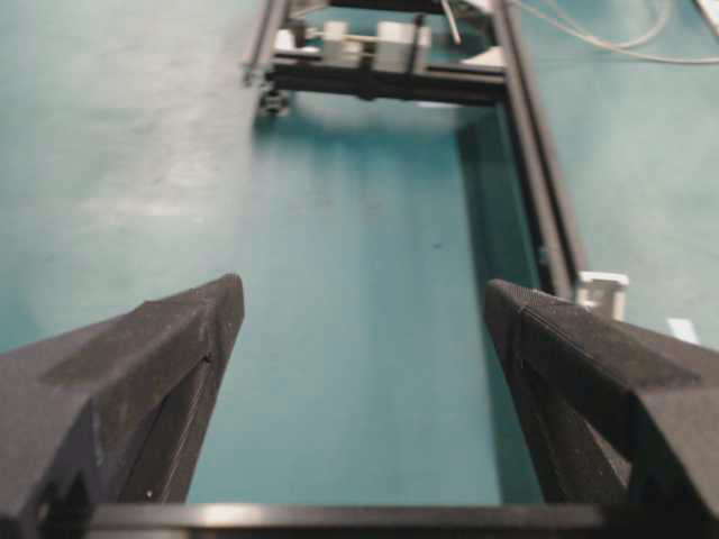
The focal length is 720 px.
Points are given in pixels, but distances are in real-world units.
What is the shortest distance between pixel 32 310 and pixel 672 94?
0.461 metres

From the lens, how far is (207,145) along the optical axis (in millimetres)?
446

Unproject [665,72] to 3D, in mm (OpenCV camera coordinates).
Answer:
(248, -149, 555)

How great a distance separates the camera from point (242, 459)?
29.6 cm

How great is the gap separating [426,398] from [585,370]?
22.4 cm

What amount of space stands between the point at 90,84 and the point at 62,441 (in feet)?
1.472

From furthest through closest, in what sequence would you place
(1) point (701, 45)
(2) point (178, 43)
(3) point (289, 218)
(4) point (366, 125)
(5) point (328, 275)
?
(1) point (701, 45), (2) point (178, 43), (4) point (366, 125), (3) point (289, 218), (5) point (328, 275)

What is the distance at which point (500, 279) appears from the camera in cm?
38.2

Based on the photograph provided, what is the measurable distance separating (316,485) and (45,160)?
262 millimetres

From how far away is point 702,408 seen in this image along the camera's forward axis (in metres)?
0.090

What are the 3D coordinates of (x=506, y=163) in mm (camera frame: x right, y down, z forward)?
(101, -64, 455)

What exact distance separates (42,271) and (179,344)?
0.890ft

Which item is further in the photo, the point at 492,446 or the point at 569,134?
the point at 569,134

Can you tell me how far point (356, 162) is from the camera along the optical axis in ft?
1.458

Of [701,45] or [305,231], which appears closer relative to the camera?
[305,231]

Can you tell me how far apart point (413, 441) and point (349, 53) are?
25.0 cm

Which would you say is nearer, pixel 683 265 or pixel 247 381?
pixel 247 381

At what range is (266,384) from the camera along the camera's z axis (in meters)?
0.324

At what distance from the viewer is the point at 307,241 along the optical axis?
1.285ft

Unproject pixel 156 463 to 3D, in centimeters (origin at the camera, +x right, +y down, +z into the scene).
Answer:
(-3.2, 3.4, 12.1)

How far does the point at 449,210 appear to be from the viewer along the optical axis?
1.374ft

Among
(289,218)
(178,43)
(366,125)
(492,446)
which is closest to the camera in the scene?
(492,446)

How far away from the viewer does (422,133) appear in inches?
18.56
